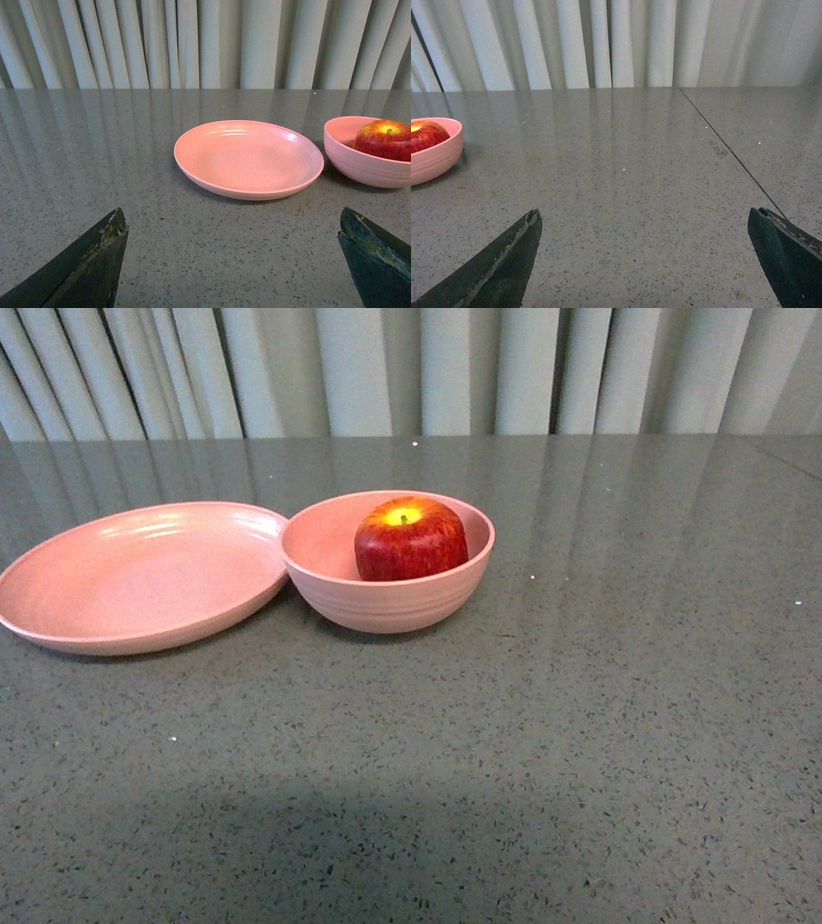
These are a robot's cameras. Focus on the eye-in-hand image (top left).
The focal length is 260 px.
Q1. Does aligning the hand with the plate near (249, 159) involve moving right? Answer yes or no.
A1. Yes

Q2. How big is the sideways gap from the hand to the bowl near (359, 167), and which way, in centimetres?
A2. 16.1 right

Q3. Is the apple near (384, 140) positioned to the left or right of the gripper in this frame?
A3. right

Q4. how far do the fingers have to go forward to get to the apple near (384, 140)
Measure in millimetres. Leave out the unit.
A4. 191

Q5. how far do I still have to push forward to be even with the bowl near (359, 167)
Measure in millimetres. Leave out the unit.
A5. 159

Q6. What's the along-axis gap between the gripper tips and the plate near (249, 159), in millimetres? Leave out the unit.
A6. 234

